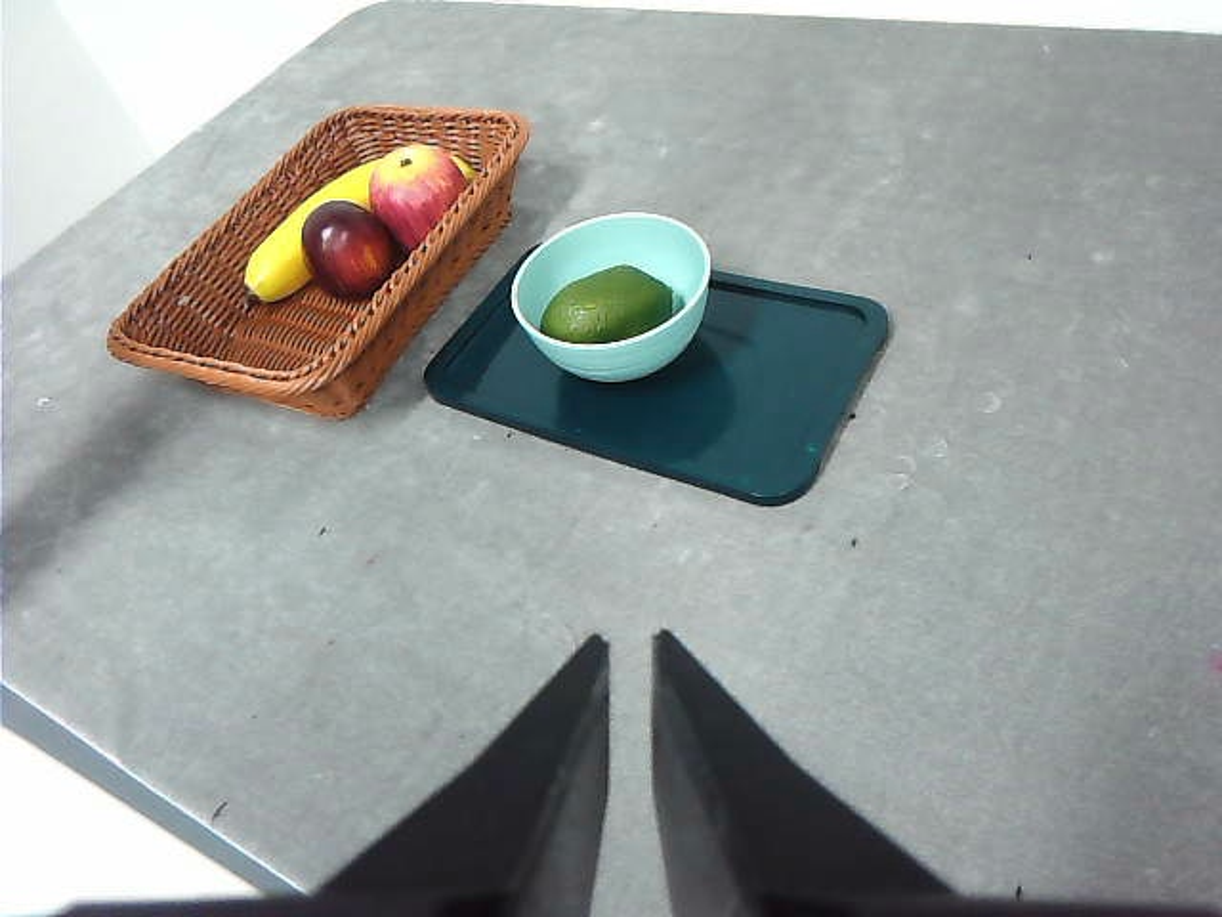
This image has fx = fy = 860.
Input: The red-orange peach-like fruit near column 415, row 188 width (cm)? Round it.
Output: Around 5 centimeters
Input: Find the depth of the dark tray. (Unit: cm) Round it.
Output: Around 50 centimeters
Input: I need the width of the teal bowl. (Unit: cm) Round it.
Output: Around 12 centimeters
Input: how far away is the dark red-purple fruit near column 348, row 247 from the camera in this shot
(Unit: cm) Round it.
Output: Around 57 centimeters
